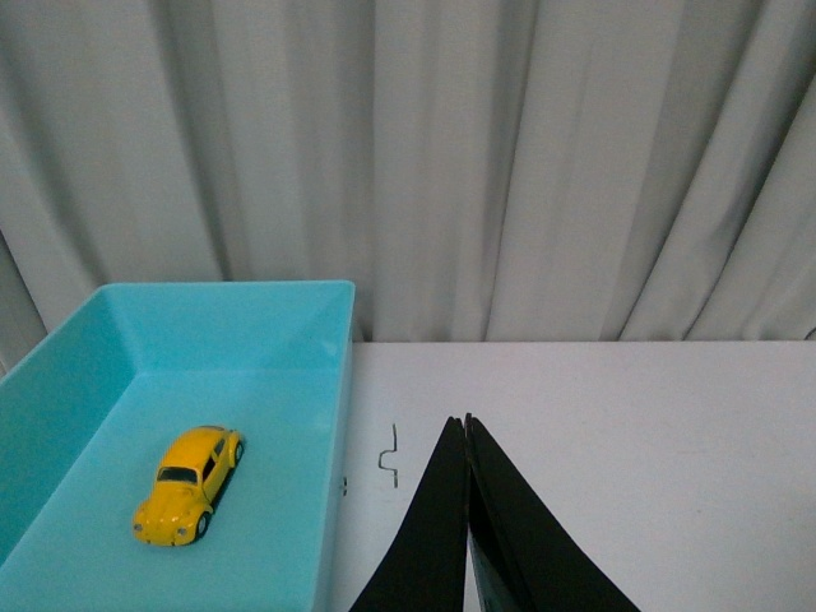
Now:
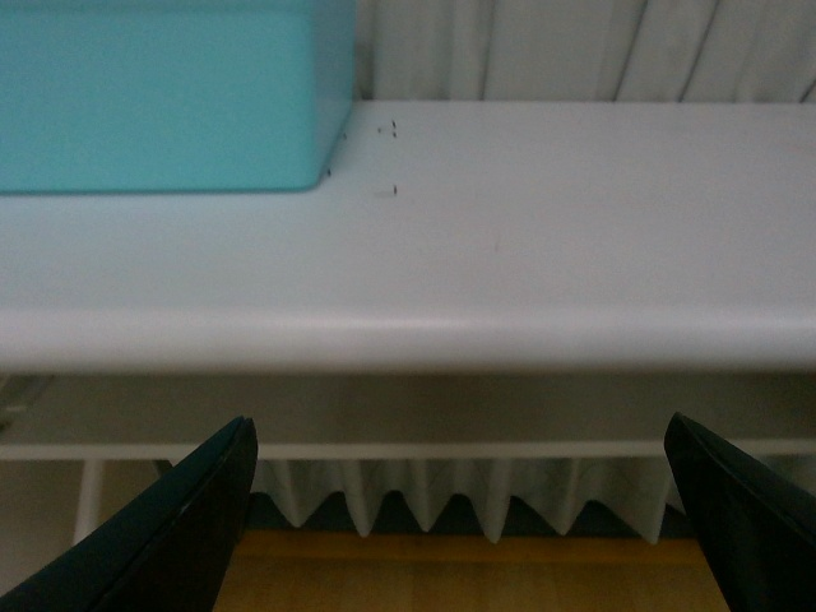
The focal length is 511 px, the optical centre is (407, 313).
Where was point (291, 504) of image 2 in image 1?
hidden
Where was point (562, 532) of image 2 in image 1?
hidden
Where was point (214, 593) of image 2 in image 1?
on the gripper
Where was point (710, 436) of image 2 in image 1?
on the gripper
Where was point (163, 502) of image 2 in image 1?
on the gripper
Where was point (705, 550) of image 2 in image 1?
on the gripper
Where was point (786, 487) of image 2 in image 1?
on the gripper
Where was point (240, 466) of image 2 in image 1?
on the gripper
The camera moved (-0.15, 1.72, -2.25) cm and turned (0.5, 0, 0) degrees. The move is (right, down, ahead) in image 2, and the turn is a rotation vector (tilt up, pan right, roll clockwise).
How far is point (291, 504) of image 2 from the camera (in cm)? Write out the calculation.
Same point in image 1: hidden, so can't triangulate
Depth by eye ≈ 85.5 cm
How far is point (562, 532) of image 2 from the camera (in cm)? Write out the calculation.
Same point in image 1: hidden, so can't triangulate
Depth by eye ≈ 86.7 cm
